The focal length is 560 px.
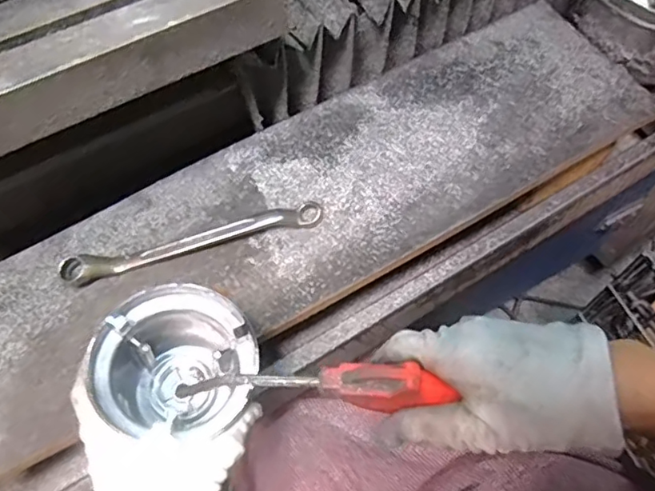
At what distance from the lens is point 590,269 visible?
3.870 ft

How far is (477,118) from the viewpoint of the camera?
541mm

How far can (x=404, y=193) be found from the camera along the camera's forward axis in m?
0.500

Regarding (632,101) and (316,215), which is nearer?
(316,215)

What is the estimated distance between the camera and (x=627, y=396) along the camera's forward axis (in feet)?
0.853

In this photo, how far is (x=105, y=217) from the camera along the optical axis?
490 millimetres

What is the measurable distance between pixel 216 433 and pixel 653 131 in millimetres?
594

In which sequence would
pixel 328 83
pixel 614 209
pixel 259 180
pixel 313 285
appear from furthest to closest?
pixel 614 209, pixel 328 83, pixel 259 180, pixel 313 285

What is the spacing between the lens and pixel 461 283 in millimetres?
575

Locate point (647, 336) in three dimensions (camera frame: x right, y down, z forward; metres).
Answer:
(0.439, 0.124, 0.760)

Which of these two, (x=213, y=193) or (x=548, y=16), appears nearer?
(x=213, y=193)

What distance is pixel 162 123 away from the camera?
0.476 meters

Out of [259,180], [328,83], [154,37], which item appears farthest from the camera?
[328,83]

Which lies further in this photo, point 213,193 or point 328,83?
point 328,83

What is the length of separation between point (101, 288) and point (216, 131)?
170 mm

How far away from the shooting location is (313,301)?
45.2 cm

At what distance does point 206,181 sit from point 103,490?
27.7 centimetres

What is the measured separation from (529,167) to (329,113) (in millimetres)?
196

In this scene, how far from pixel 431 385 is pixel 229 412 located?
0.122 metres

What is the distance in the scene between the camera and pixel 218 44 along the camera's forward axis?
40.4 cm

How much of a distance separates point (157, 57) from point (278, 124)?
0.555ft

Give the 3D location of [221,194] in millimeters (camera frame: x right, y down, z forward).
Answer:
(-94, -45, 500)

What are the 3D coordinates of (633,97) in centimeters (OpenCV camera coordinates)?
(30.4, -14.7, 55.1)
